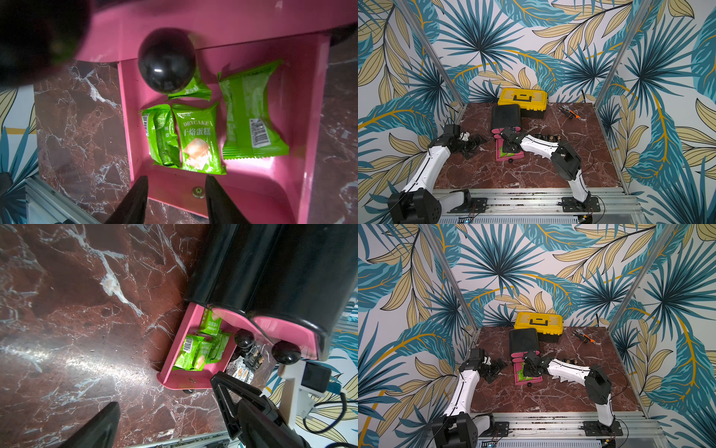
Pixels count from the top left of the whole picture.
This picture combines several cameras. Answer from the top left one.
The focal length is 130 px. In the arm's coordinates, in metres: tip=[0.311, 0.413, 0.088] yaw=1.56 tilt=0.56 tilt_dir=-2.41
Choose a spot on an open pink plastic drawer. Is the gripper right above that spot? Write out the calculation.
Open pink plastic drawer: pixel (271, 184)
Where the gripper would land: (193, 157)
Gap right in the image ≈ 0.077 m
Gap up in the image ≈ -0.022 m
Image right, in the arm's axes = (cos(yaw), sin(yaw)) = (cos(1.56), sin(1.56)) = (0.011, 1.000)
Image up, in the arm's axes = (-sin(yaw), cos(yaw)) = (-1.000, 0.011)
Move = gap right × image right + gap up × image up = 0.077 × (0.011, 1.000) + (-0.022) × (-1.000, 0.011) = (0.023, 0.077) m
New position = tip + move = (0.311, 0.413) + (0.023, 0.077) = (0.334, 0.490) m
Distance to move = √(0.023² + 0.077²) = 0.080 m
Lined up (within 0.02 m)? 0.080 ≥ 0.02, so no
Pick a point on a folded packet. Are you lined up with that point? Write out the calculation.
Folded packet: pixel (161, 135)
Where the gripper would land: (193, 157)
Gap right in the image ≈ -0.041 m
Gap up in the image ≈ 0.018 m
Image right, in the arm's axes = (cos(yaw), sin(yaw)) = (cos(1.56), sin(1.56)) = (0.011, 1.000)
Image up, in the arm's axes = (-sin(yaw), cos(yaw)) = (-1.000, 0.011)
Move = gap right × image right + gap up × image up = -0.041 × (0.011, 1.000) + 0.018 × (-1.000, 0.011) = (-0.018, -0.041) m
New position = tip + move = (0.311, 0.413) + (-0.018, -0.041) = (0.293, 0.372) m
Distance to move = √((-0.018)² + (-0.041)²) = 0.045 m
Lined up (within 0.02 m)? 0.045 ≥ 0.02, so no
